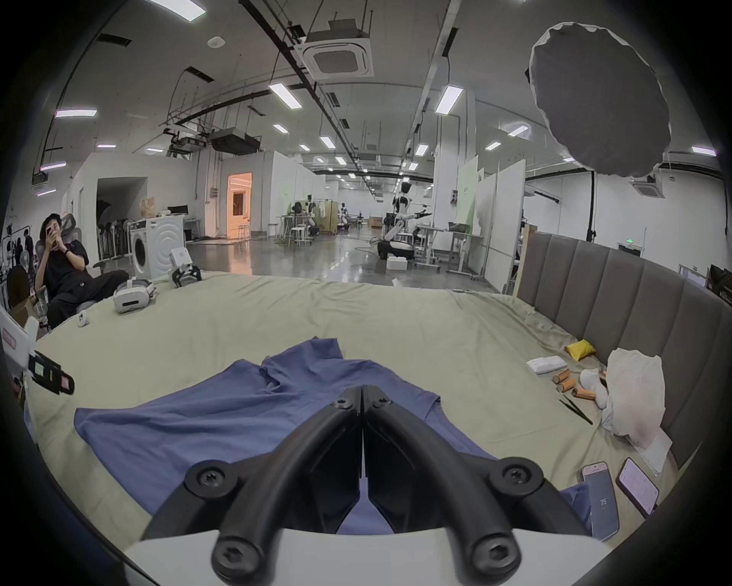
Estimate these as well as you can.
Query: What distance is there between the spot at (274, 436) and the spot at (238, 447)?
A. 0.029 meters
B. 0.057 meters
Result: B
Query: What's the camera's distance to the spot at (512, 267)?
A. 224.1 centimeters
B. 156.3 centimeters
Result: A
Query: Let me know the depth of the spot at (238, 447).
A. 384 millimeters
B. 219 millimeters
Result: B
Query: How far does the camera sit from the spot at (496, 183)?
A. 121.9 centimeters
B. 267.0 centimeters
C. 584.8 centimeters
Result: B
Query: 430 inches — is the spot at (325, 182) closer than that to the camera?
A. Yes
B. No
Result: A
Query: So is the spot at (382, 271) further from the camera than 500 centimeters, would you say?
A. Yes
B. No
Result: B
